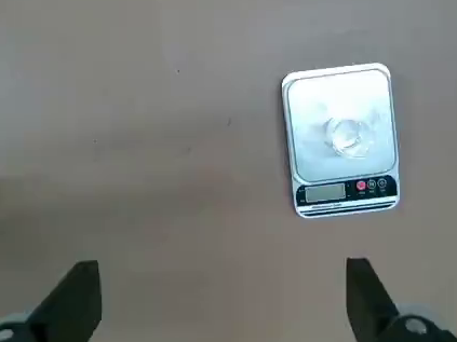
What's the approach-axis offset to the flat silver-white scale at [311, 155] from the fingertips?
[A] 407 millimetres [B] 217 millimetres
A
What left-right shift would put the TCP in line with the flat silver-white scale?
[A] right: 90 millimetres [B] left: 90 millimetres
A
